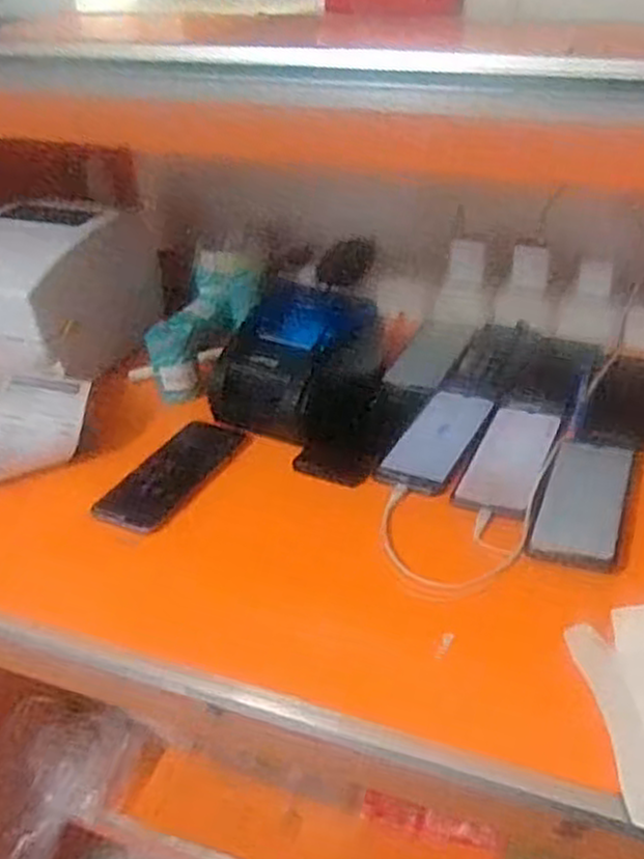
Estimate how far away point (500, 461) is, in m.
0.767
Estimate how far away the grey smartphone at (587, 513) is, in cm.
71.4
